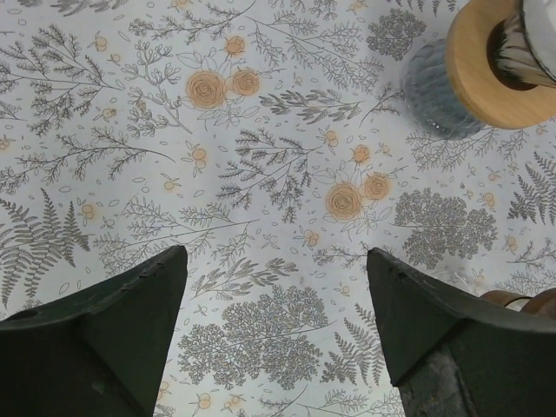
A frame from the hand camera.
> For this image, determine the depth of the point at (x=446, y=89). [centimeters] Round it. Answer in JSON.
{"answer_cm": 31}
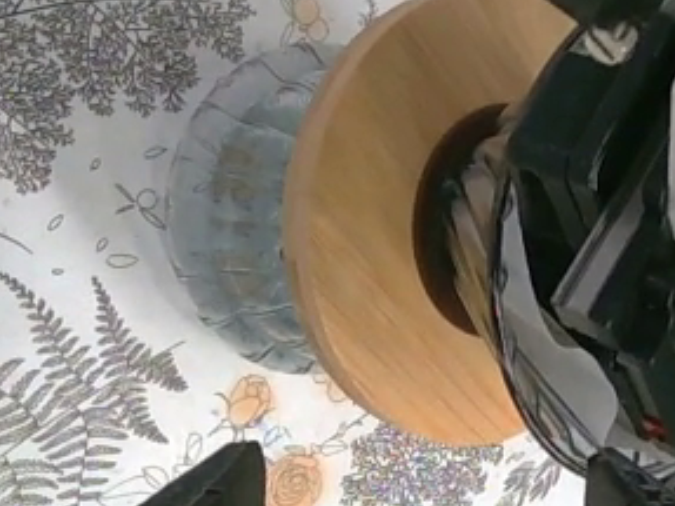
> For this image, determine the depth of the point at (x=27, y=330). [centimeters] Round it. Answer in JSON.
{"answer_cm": 28}
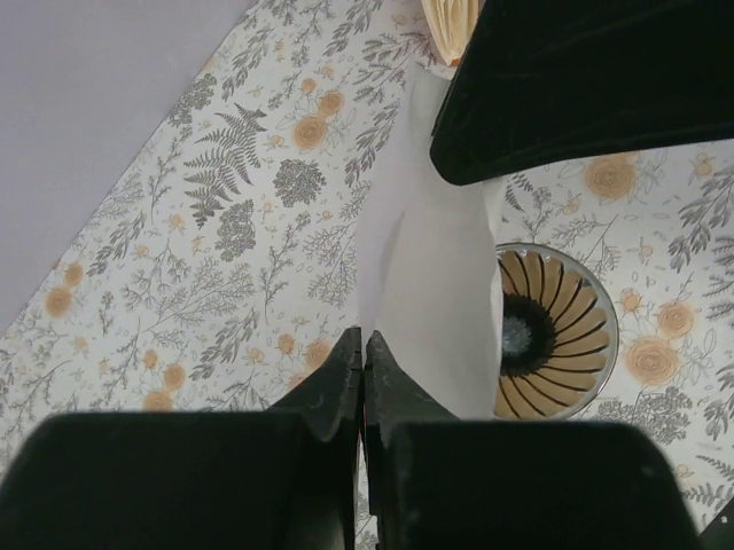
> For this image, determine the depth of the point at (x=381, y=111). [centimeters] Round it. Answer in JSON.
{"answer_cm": 49}
